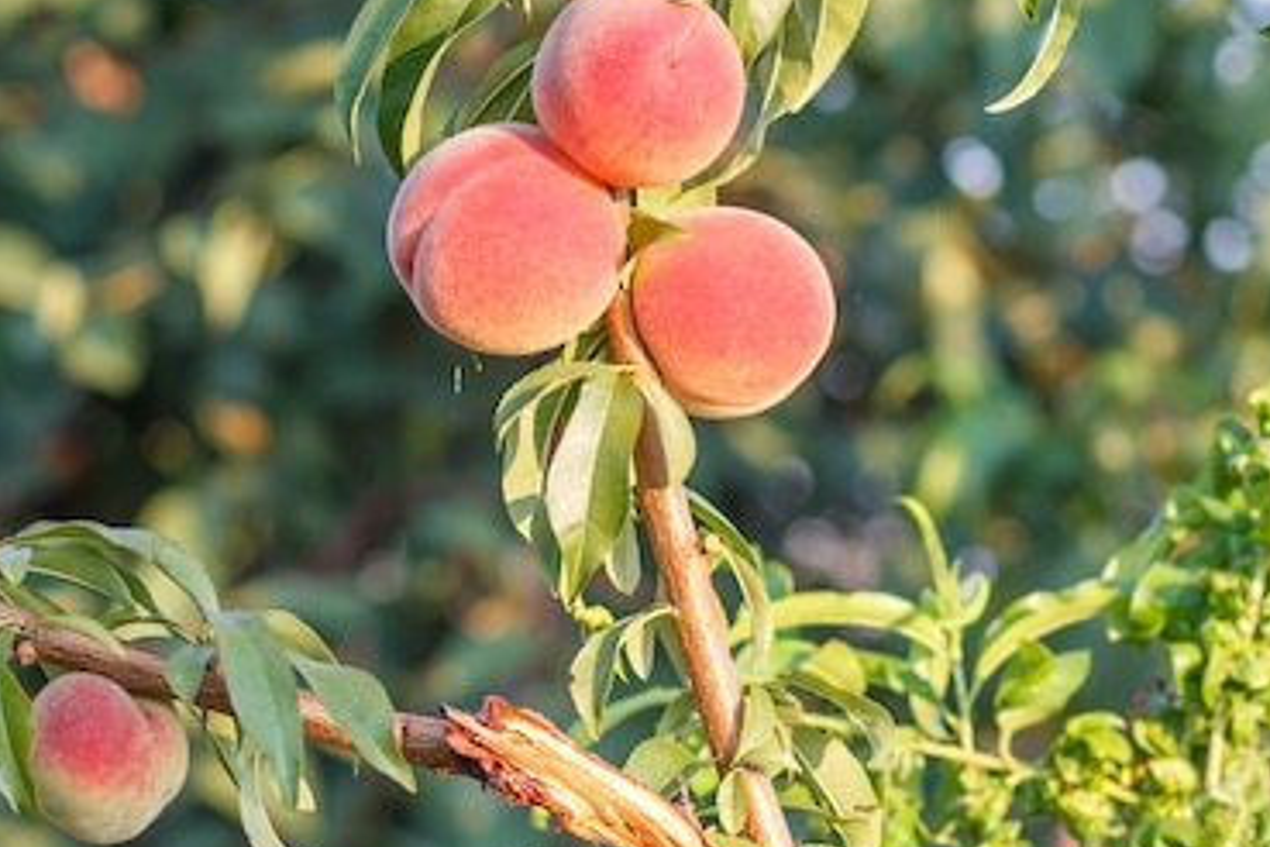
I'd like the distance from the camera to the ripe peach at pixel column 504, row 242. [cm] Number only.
135.8
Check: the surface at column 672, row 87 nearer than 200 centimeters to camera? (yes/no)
yes
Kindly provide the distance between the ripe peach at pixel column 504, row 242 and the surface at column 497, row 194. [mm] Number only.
22
